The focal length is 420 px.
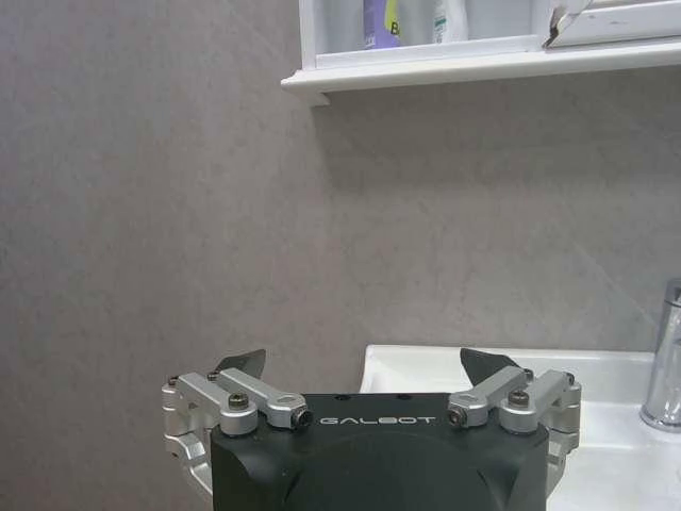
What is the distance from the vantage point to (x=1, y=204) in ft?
2.288

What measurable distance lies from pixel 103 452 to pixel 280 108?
28.23 inches

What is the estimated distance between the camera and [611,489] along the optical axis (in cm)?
48.4

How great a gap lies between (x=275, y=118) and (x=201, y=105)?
11.3 centimetres

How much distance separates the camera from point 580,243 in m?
0.565

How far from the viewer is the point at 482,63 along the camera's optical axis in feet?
1.462

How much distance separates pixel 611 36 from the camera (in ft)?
1.398

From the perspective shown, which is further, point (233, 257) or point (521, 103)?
point (233, 257)

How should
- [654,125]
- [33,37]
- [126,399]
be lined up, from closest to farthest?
1. [654,125]
2. [33,37]
3. [126,399]

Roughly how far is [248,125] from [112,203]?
0.262 metres

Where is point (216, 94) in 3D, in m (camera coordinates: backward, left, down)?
(-0.606, 0.181, -0.244)

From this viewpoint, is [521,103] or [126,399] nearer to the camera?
[521,103]

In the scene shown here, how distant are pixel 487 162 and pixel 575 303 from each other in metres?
0.234

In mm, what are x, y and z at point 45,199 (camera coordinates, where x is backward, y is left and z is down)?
(-683, 487, -102)

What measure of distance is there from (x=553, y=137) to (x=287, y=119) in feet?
1.198

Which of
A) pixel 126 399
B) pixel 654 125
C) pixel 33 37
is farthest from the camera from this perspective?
pixel 126 399

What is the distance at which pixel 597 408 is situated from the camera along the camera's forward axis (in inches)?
22.06

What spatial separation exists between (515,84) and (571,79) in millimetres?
69

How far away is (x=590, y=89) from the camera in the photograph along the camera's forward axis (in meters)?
0.528

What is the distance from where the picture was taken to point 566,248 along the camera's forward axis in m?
0.570

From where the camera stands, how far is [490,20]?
53.6cm

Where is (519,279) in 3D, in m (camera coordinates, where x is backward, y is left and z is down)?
(-0.592, -0.255, 0.025)
